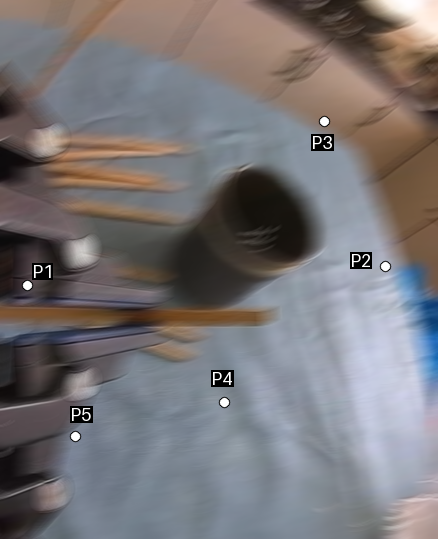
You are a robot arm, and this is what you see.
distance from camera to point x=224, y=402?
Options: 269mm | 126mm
269mm
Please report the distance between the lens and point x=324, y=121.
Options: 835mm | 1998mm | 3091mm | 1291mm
1291mm
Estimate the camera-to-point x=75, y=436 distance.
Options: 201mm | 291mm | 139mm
201mm
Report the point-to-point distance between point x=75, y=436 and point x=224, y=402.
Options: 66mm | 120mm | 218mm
120mm
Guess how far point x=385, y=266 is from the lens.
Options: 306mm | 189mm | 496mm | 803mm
496mm
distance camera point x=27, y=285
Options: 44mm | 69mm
69mm
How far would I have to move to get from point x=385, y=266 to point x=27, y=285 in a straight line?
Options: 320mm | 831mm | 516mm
516mm
